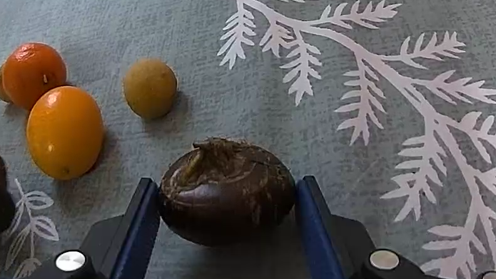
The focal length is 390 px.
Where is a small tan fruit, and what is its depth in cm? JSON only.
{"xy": [149, 81], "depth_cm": 17.1}
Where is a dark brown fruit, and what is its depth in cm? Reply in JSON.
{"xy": [229, 191], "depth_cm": 10.6}
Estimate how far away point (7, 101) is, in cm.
22.4
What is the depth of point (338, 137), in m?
0.143
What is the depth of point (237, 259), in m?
0.124
